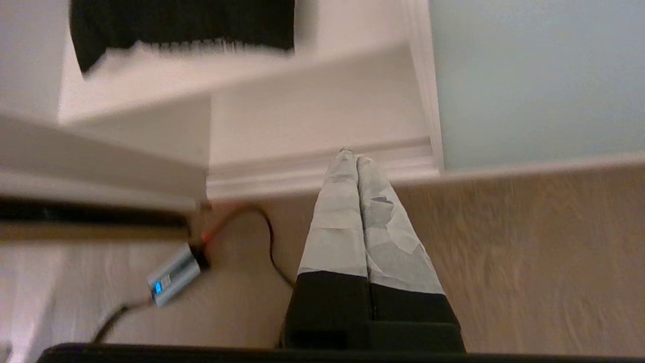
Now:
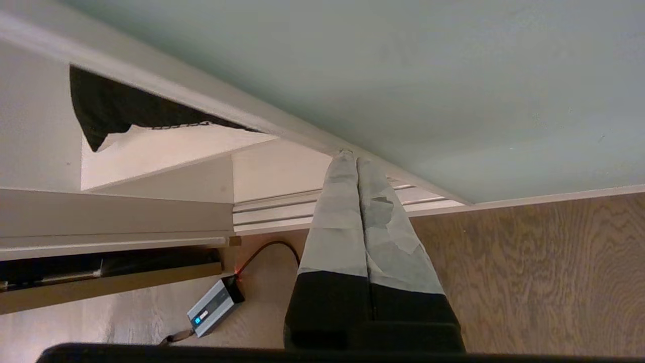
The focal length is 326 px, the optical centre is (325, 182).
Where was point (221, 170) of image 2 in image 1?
[200, 130]
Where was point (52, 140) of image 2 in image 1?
[30, 63]
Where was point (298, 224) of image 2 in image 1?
[275, 191]
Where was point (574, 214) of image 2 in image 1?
[526, 187]
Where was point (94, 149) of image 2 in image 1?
[84, 71]
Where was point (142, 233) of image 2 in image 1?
[116, 179]
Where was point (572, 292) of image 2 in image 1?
[521, 255]
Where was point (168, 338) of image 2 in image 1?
[123, 306]
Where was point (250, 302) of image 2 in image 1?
[217, 269]
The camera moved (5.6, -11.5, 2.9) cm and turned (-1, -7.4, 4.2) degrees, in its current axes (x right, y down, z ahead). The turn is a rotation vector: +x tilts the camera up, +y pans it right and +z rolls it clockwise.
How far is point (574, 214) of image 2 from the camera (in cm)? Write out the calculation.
Same point in image 1: (526, 187)
Lens distortion: small
With the camera's turn undone = (526, 187) rotated by (1, 7.4, -4.2) degrees = (589, 164)
Shift in y = 164 - 214 = -50 px
Pixels from centre = 164 - 182 = -18 px
Depth = (focal length * move down - pixels from centre * move ahead) / shift = (326 * (-11.5) - (-18) * 2.9) / (-50) = (-3749 - (-52.2)) / (-50) = -3696.8 / (-50) = 73.9 cm
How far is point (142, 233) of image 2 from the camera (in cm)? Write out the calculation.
Same point in image 1: (116, 179)
Lens distortion: small
With the camera's turn undone = (116, 179) rotated by (1, 7.4, -4.2) degrees = (171, 186)
Shift in y = 186 - 233 = -47 px
Pixels from centre = 186 - 182 = 4 px
Depth = (focal length * move down - pixels from centre * move ahead) / shift = (326 * (-11.5) - 4 * 2.9) / (-47) = (-3749 - 11.6) / (-47) = -3760.6 / (-47) = 80.0 cm
